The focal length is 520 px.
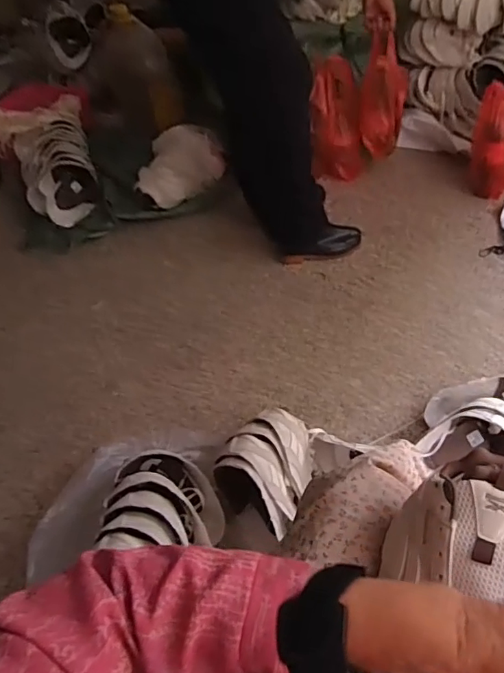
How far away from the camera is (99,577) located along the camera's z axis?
0.272 meters

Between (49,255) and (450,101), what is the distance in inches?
51.05

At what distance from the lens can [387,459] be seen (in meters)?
0.530

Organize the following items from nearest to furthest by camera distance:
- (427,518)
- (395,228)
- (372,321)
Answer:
1. (427,518)
2. (372,321)
3. (395,228)

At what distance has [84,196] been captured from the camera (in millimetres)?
1752

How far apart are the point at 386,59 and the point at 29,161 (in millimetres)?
1038

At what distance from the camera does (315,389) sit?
115.9cm

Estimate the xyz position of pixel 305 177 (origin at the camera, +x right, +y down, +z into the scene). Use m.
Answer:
(0.146, -0.374, 1.397)

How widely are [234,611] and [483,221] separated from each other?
1453 mm

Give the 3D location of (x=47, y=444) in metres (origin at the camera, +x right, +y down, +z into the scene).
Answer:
(-0.413, 0.235, 1.141)

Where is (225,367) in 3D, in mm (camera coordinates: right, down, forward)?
(-55, 81, 1257)

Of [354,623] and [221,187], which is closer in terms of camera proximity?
[354,623]

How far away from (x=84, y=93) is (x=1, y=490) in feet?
5.374

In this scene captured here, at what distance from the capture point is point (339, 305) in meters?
1.328

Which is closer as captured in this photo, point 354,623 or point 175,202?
point 354,623

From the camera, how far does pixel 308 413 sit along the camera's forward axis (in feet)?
3.628

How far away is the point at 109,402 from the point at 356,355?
563 mm

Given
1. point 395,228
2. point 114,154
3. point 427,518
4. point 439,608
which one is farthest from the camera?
point 114,154

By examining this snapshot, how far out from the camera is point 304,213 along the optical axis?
56.67 inches

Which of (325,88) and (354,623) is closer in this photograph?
(354,623)

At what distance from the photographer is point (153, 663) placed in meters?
0.251

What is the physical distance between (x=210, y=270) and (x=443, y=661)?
4.745 feet

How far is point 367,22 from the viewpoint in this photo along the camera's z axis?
4.936 feet
